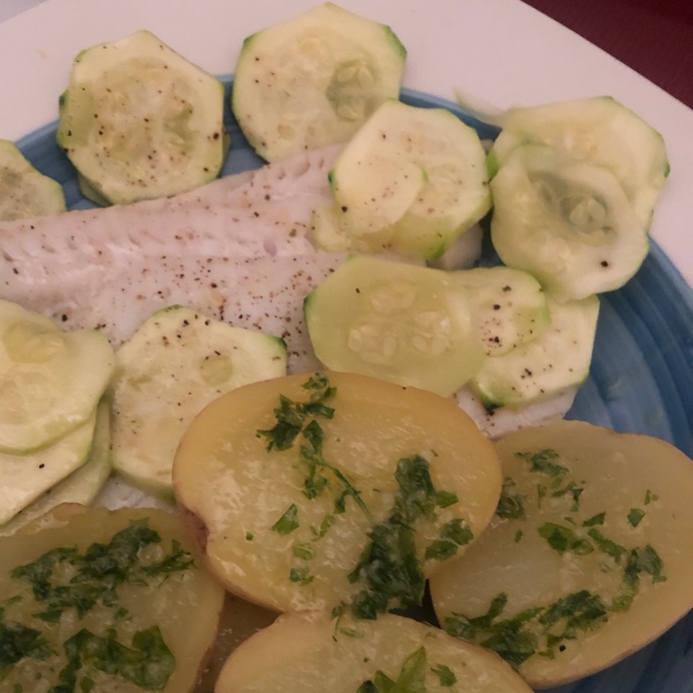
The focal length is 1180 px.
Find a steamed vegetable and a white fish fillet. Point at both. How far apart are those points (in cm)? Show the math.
Steamed vegetable: at (178, 384), depth: about 29.2 cm
White fish fillet: at (174, 256), depth: about 31.5 cm
Gap across the image: about 3.5 cm
Depth gap = 31.5 - 29.2 = 2.3 cm
Straight-line distance = sqrt(gap across the image^2 + depth gap^2) = sqrt(3.5^2 + 2.3^2) = 4.2 cm
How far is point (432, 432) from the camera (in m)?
0.261
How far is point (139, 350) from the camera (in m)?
0.295
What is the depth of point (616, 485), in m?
0.272
